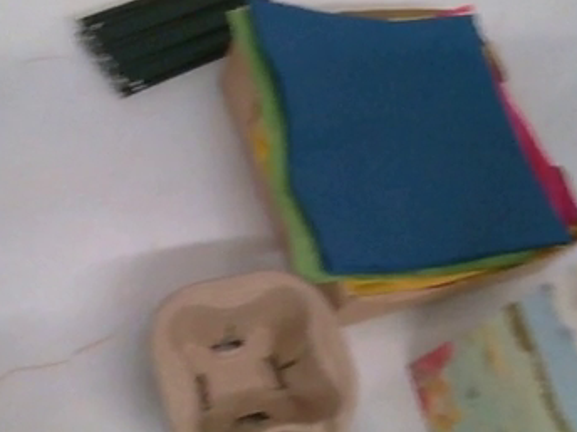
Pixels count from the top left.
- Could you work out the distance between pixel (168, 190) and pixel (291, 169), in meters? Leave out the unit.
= 0.094
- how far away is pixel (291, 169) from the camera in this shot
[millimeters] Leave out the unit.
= 402
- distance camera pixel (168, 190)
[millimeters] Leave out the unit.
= 446
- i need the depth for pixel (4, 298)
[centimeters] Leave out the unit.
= 37.5
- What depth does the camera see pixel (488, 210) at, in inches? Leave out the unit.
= 17.9
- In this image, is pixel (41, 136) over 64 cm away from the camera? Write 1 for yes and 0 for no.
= 0
